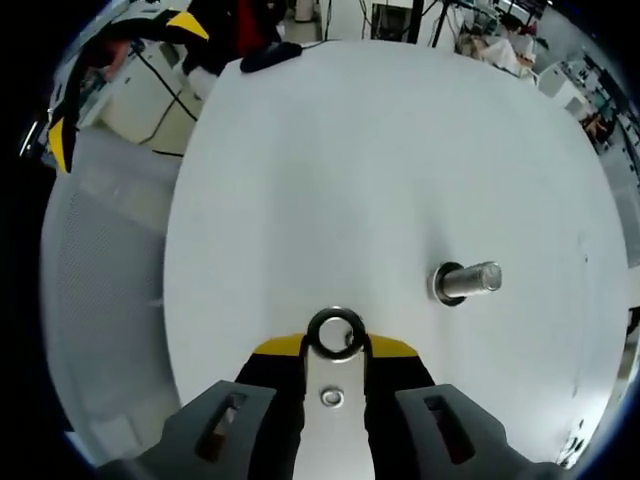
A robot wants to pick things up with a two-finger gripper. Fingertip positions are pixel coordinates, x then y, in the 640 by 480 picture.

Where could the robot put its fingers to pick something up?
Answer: [[444, 322], [481, 246]]

